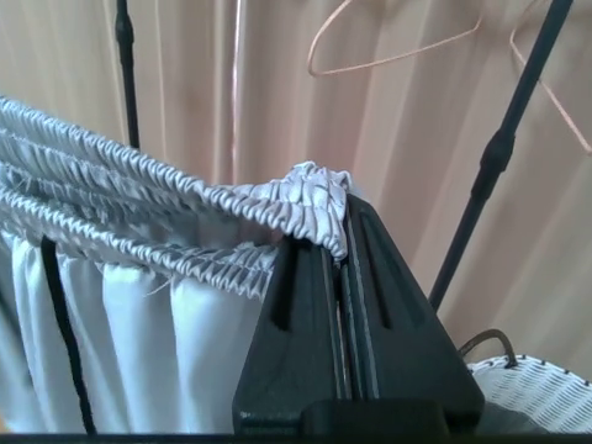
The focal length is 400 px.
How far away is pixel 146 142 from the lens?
3.444ft

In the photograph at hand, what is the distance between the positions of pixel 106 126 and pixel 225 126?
14.62 inches

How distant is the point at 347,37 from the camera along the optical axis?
68.3 centimetres

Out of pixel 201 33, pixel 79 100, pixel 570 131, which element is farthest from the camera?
pixel 79 100

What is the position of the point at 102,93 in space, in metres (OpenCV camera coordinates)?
(-0.475, -0.317, 0.985)

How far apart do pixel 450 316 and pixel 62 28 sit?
1.120 metres

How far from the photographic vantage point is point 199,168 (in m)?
0.989

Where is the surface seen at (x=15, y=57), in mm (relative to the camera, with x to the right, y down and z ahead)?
(-754, -443, 1073)

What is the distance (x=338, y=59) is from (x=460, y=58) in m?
0.205

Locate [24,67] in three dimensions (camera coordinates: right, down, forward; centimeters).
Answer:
(-73.8, -42.0, 108.3)

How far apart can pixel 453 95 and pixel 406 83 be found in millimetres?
82

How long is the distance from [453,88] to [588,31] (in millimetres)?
192

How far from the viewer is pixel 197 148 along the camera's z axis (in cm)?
96.0

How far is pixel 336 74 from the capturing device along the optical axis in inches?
28.64

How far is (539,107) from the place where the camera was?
2.028 feet

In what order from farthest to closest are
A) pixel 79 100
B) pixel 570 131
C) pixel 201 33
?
pixel 79 100 > pixel 201 33 > pixel 570 131

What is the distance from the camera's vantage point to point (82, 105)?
1.053 metres

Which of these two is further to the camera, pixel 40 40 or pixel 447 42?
pixel 40 40

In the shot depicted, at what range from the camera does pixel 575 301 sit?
74.5cm

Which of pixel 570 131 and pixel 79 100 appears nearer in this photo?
pixel 570 131

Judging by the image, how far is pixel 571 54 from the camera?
56.6cm

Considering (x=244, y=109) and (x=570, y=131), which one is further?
(x=244, y=109)

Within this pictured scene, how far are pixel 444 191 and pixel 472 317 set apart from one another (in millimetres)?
307
